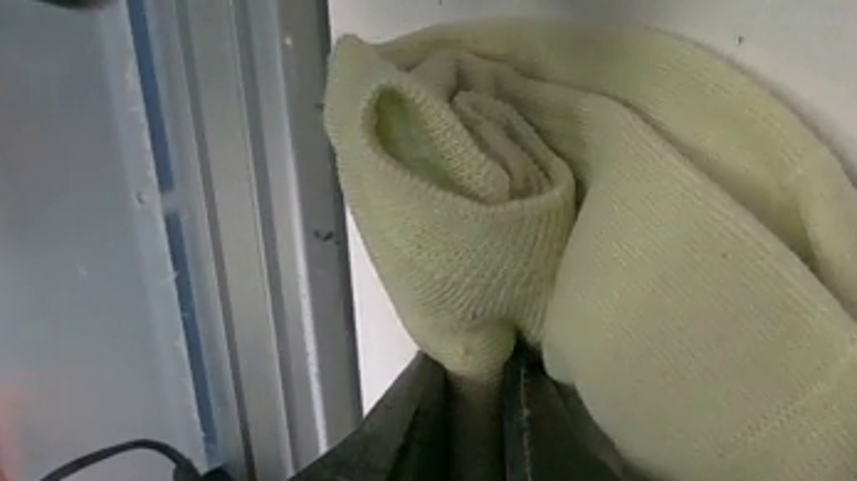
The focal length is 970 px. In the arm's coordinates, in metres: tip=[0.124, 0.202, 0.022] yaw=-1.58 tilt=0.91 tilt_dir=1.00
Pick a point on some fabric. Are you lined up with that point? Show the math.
Fabric: at (601, 198)
Going straight down, the gripper lands at: (543, 347)
Error right in the image ≈ 0.024 m
Error up in the image ≈ 0.036 m
Image right, in the arm's axes = (cos(yaw), sin(yaw)) = (cos(-1.58), sin(-1.58)) = (-0.009, -1.000)
Image up, in the arm's axes = (-sin(yaw), cos(yaw)) = (1.000, -0.009)
Move = error right * image right + error up * image up = 0.024 * (-0.009, -1.000) + 0.036 * (1.000, -0.009) = (0.036, -0.024) m
Goal = tip + move = (0.124, 0.202) + (0.036, -0.024) = (0.160, 0.178) m
Length of the move = sqrt(0.036^2 + (-0.024)^2) = 0.043 m
Lined up (within 0.02 m)? 0.043 >= 0.02, so no
